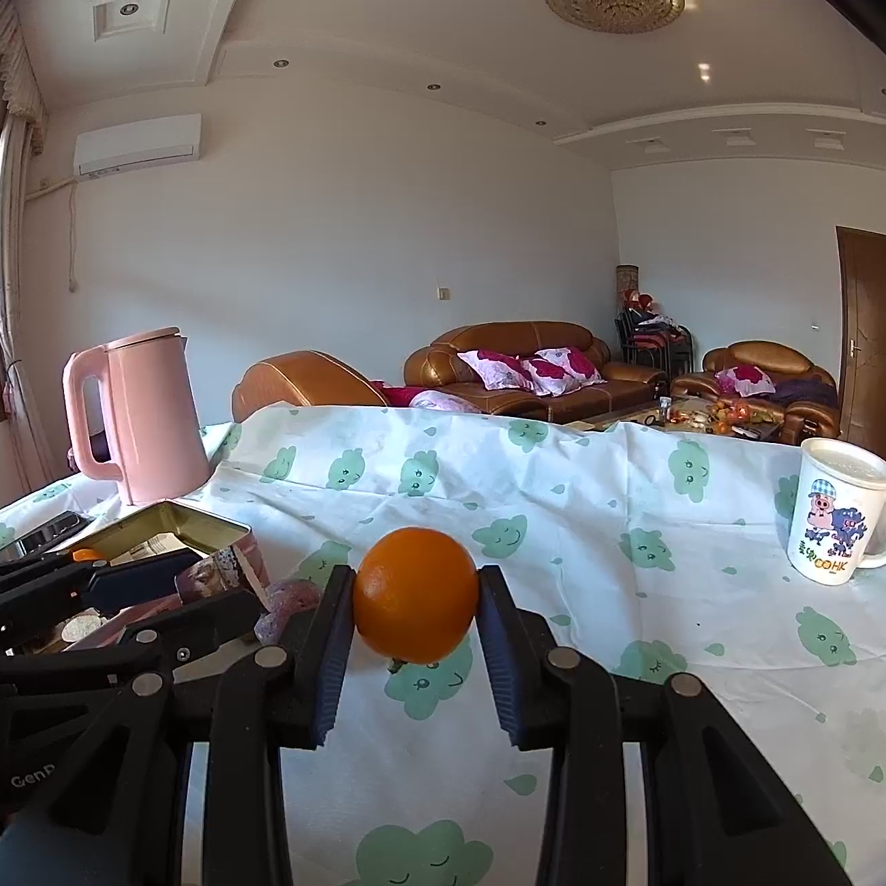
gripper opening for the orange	3.8 centimeters.
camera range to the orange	10.1 centimeters.
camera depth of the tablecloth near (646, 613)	22.2 centimeters.
